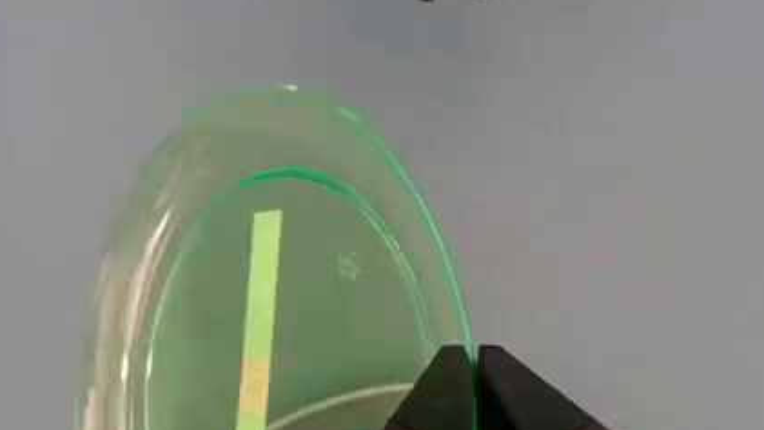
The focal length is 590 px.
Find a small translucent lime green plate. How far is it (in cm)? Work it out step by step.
Position in the image: (278, 298)
Endpoints: (99, 293), (458, 286)
Apparent size = √((458 − 99)² + (293 − 286)²) = 359 px
True size ≈ 15.7 cm
Distance = focal length × true size / apparent size = 590 × 15.7 / 359 = 25.8 cm
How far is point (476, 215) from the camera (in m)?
0.264
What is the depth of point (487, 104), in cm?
26.4
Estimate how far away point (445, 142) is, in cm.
26.3
